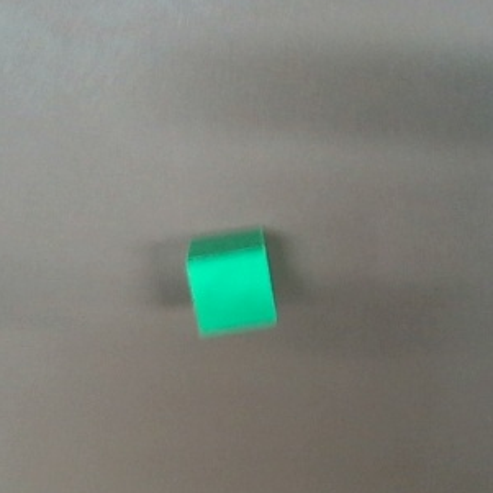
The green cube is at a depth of 27 centimetres.
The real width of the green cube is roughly 3 centimetres.
